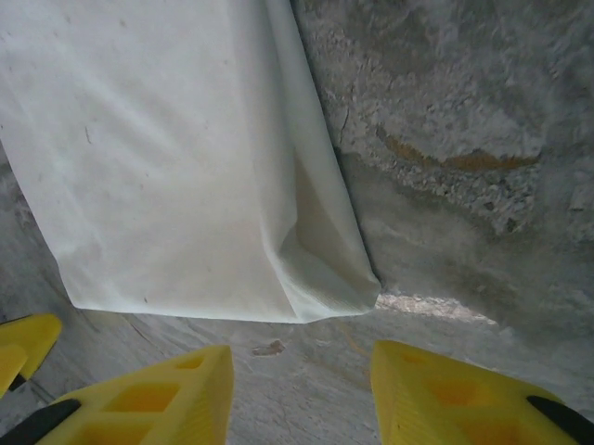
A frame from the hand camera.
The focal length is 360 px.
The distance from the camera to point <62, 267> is 28.4cm.
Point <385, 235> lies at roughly 11.0cm from the camera.
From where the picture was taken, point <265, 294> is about 14.2cm away.
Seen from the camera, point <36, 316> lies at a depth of 33.4cm.
